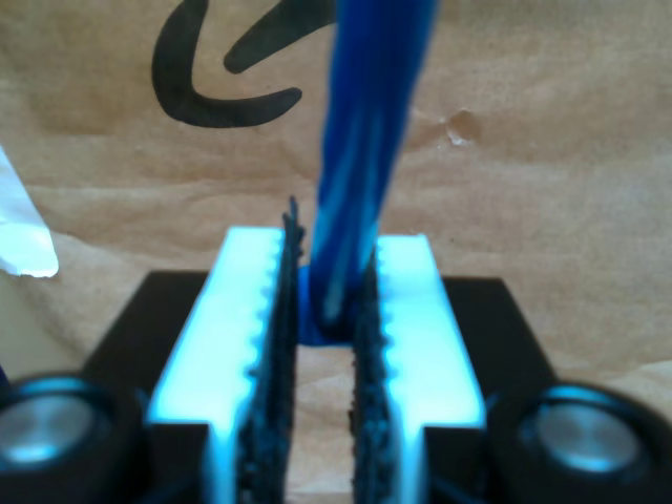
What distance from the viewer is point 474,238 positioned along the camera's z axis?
0.920 feet

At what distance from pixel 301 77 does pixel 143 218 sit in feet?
0.325

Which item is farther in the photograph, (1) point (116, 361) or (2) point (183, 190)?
(2) point (183, 190)

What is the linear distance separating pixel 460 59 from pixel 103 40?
124 mm

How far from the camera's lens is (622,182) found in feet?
0.837

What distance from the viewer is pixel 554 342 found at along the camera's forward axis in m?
0.316

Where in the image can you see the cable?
(366,135)

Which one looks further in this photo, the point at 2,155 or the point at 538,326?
the point at 538,326

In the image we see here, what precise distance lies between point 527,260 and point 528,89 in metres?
0.083

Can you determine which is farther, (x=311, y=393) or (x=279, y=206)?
(x=311, y=393)

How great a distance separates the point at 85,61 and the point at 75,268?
0.352 ft

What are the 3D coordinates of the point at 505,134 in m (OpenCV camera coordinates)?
(0.062, -0.044, 0.245)

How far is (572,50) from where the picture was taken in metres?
0.223

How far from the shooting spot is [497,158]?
25.3 centimetres

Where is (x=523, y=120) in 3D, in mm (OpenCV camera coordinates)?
(67, -49, 241)

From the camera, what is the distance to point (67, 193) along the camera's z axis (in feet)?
0.889

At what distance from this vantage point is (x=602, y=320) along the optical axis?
304 millimetres

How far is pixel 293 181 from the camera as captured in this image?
265 millimetres
